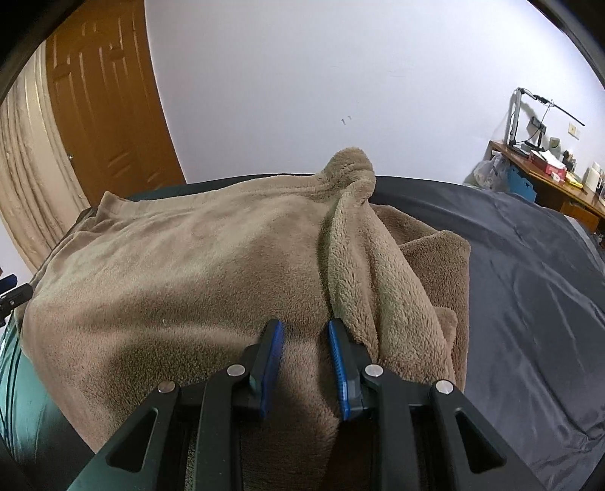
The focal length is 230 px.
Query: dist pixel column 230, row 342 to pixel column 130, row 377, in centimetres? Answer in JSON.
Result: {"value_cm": 6.1}
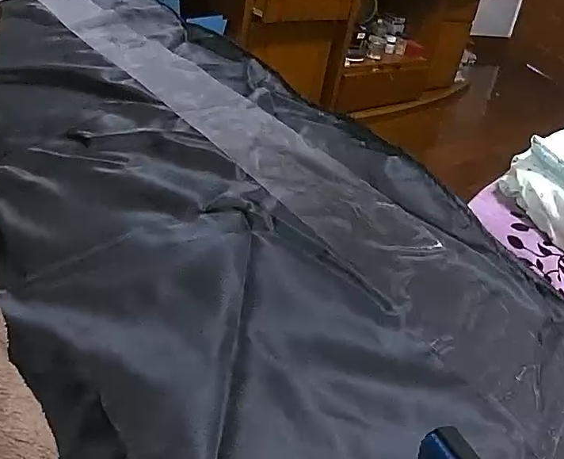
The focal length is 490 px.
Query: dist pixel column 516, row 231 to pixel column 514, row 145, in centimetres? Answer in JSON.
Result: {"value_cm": 159.1}
